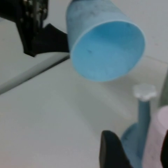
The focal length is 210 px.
> Find the distance between the white knob at (143, 91) and the camera. Give it in inches. A rough figure will do. Digits only.
12
> In this image, is the white knob at (143, 91) narrower than 2 inches? Yes or no?
yes
